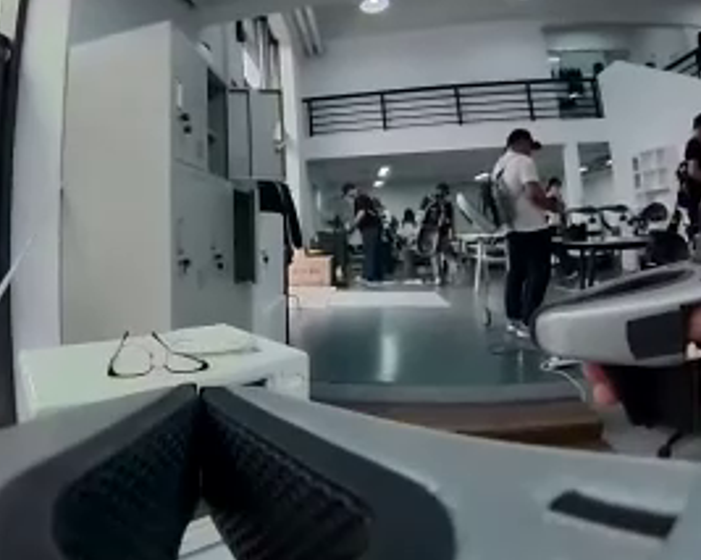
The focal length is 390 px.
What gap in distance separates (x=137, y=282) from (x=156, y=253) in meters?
0.107

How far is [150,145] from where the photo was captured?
3.219 ft

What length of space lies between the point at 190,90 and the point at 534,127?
5.833 meters

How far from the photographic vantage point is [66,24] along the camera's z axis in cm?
92.1

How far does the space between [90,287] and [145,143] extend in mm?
489

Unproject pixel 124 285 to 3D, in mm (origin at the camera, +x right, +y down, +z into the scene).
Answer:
(-642, 37, 1033)

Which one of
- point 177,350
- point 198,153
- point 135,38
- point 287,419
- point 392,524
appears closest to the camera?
point 392,524

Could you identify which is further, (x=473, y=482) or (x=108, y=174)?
(x=108, y=174)

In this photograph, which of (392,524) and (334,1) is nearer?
(392,524)

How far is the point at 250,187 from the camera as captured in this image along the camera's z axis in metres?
1.644

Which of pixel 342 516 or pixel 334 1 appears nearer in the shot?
pixel 342 516

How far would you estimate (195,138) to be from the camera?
1.167 m

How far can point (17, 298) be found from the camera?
1.052 meters

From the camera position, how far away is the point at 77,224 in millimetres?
1015

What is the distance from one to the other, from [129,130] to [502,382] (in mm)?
2373

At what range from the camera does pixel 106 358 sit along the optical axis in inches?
20.78

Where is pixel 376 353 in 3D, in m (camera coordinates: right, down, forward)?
(0.195, 0.526, 3.020)

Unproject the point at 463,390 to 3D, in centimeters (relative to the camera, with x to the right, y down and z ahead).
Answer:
(65.1, 62.5, 241.2)

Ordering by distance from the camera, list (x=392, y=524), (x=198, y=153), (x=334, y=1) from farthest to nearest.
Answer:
(x=334, y=1) > (x=198, y=153) > (x=392, y=524)

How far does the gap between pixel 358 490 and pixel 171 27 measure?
1.282 meters

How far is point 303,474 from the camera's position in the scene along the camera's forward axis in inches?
2.89

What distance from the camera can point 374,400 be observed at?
2415 millimetres

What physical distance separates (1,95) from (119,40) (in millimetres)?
518
